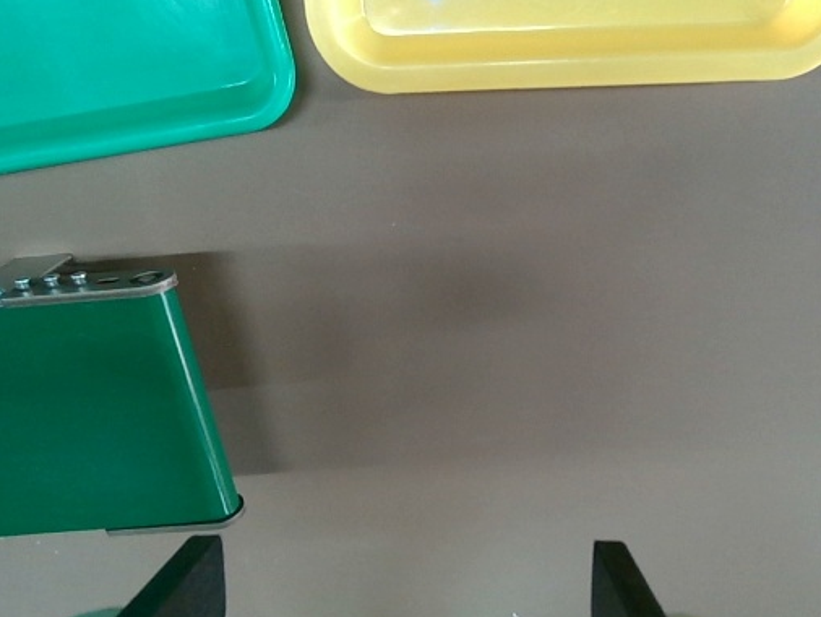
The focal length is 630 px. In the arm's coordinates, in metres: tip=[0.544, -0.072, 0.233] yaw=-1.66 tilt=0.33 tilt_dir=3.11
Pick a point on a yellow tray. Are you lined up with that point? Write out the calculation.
Yellow tray: at (409, 12)
Spot straight below the gripper: (424, 257)
Gap right in the image: about -0.005 m
Gap up in the image: about 0.132 m
Image right, in the arm's axes = (cos(yaw), sin(yaw)) = (cos(-1.66), sin(-1.66)) = (-0.089, -0.996)
Image up, in the arm's axes = (-sin(yaw), cos(yaw)) = (0.996, -0.089)
Move = gap right * image right + gap up * image up = -0.005 * (-0.089, -0.996) + 0.132 * (0.996, -0.089) = (0.132, -0.007) m
Target = tip + move = (0.544, -0.072) + (0.132, -0.007) = (0.676, -0.079) m
Distance to move = sqrt(0.132^2 + (-0.007)^2) = 0.132 m
Lined up (within 0.02 m)? 0.132 >= 0.02, so no
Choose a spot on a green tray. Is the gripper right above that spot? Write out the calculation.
Green tray: at (85, 47)
Spot straight below the gripper: (424, 257)
Gap right in the image: about -0.172 m
Gap up in the image: about 0.117 m
Image right, in the arm's axes = (cos(yaw), sin(yaw)) = (cos(-1.66), sin(-1.66)) = (-0.089, -0.996)
Image up, in the arm's axes = (-sin(yaw), cos(yaw)) = (0.996, -0.089)
Move = gap right * image right + gap up * image up = -0.172 * (-0.089, -0.996) + 0.117 * (0.996, -0.089) = (0.132, 0.161) m
Target = tip + move = (0.544, -0.072) + (0.132, 0.161) = (0.676, 0.089) m
Distance to move = sqrt(0.132^2 + 0.161^2) = 0.208 m
Lined up (within 0.02 m)? 0.208 >= 0.02, so no
